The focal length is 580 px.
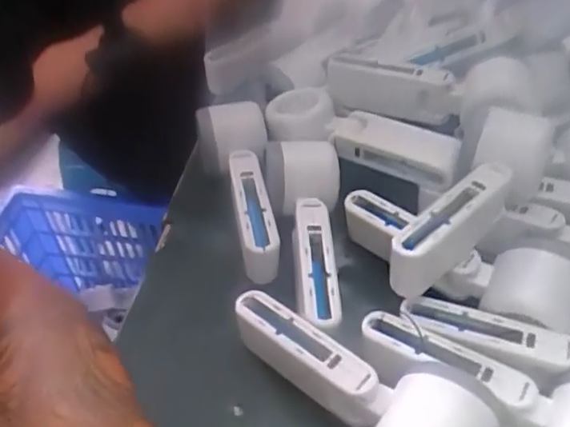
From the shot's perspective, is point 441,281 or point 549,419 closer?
point 549,419

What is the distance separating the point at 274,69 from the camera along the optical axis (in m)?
0.445

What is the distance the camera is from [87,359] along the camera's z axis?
308 mm

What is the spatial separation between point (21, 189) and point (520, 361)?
0.805 metres

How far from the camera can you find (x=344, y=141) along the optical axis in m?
0.421

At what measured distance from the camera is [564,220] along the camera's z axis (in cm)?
39.1

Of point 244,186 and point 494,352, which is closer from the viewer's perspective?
point 494,352

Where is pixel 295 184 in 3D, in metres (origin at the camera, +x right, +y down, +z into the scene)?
(0.008, -0.023, 0.460)

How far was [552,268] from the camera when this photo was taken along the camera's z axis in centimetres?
34.7

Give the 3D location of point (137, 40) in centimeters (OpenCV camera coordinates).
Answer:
(-13.9, -16.3, 54.5)

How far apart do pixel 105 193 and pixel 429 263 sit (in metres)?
0.653

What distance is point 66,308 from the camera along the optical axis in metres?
0.336

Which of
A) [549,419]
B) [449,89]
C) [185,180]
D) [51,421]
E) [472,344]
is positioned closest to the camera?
[51,421]

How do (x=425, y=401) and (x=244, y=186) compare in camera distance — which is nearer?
(x=425, y=401)

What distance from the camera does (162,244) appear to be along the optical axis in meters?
0.459

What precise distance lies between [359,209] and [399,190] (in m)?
0.051

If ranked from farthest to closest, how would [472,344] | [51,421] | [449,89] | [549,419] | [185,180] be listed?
1. [185,180]
2. [449,89]
3. [472,344]
4. [549,419]
5. [51,421]

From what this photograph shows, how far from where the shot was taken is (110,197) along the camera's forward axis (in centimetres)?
87.5

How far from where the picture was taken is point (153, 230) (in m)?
0.876

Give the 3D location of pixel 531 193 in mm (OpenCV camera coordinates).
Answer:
(166, -13, 391)

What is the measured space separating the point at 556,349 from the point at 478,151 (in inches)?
5.20

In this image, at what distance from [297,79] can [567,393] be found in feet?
0.931

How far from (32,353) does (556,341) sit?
0.289 metres
